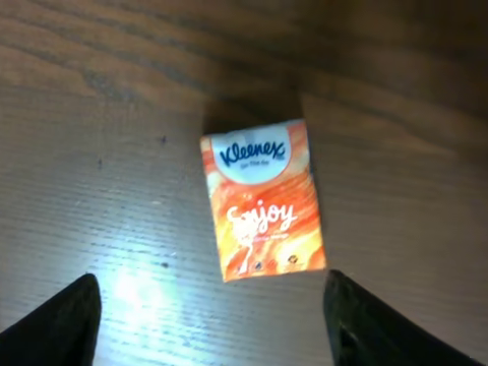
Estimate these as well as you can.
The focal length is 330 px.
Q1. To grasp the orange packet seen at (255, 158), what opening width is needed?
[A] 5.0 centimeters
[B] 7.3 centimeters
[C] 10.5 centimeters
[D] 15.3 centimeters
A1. [A]

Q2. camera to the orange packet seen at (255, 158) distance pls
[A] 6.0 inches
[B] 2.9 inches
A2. [A]

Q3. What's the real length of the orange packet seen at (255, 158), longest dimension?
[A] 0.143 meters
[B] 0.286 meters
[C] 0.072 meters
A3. [C]

